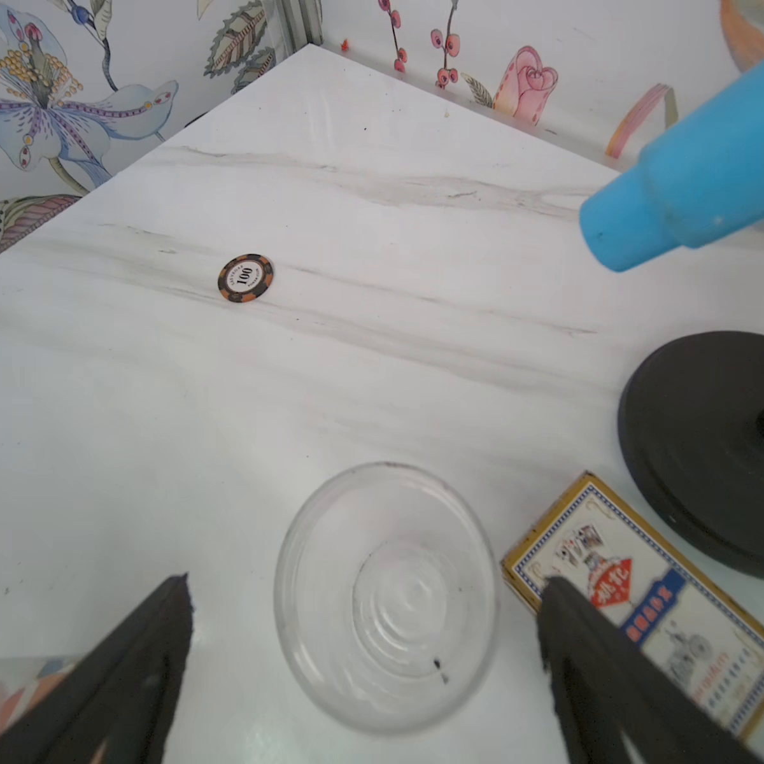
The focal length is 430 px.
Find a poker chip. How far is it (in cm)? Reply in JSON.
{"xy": [244, 278], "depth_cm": 30.8}
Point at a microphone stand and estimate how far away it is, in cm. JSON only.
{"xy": [760, 463], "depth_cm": 18.7}
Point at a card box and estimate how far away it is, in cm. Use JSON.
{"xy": [646, 615], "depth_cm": 16.6}
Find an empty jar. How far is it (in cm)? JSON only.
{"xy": [385, 596], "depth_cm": 19.8}
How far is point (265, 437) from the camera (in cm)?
24.5
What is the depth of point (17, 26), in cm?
34.8
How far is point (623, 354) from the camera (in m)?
0.240
